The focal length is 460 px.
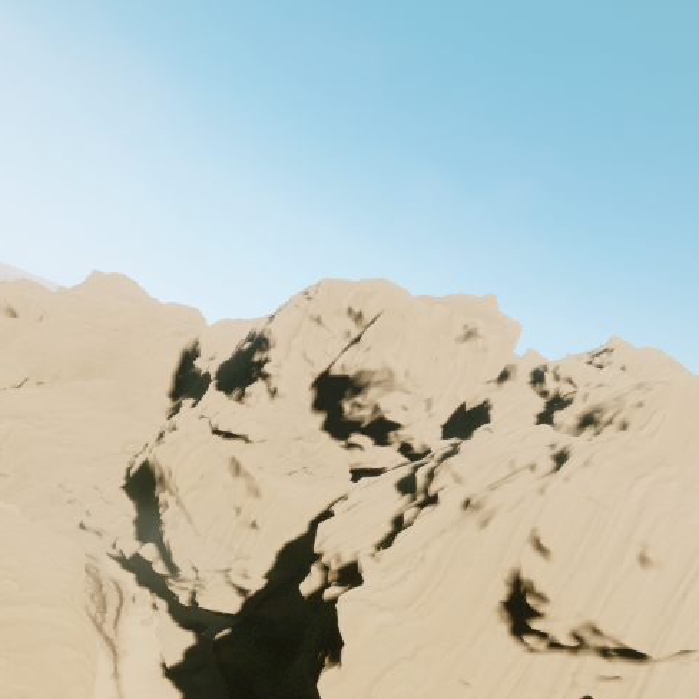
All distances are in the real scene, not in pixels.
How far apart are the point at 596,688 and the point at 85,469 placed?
53.9 metres

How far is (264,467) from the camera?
1873 inches

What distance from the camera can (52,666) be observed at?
86.0 ft

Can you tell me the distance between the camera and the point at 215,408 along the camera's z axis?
5093 centimetres

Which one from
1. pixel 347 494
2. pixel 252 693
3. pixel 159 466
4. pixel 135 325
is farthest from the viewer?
pixel 135 325

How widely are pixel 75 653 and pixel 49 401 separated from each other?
1447 inches

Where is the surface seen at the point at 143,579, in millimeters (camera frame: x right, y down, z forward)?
(-21386, 24048, 45774)

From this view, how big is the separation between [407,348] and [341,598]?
1079 inches

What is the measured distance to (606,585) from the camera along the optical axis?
1034 inches

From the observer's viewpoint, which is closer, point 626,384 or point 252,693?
point 252,693

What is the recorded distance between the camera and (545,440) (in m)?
40.4

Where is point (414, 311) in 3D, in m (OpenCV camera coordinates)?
(6.84, -3.76, 48.58)

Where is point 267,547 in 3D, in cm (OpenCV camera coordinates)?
(-764, 1855, 4114)

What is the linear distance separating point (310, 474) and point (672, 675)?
3538 centimetres

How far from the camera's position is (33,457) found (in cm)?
5004

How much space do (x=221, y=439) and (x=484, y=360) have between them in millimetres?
33324

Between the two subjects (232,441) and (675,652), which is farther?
(232,441)

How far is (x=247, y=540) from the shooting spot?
4177 centimetres

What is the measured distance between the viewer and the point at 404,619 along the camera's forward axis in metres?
27.1

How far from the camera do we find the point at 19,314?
7212 centimetres

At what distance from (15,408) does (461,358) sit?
5240 centimetres

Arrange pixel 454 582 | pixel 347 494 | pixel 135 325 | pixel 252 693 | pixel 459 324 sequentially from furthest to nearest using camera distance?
pixel 135 325 → pixel 459 324 → pixel 347 494 → pixel 252 693 → pixel 454 582

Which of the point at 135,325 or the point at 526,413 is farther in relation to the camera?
the point at 135,325
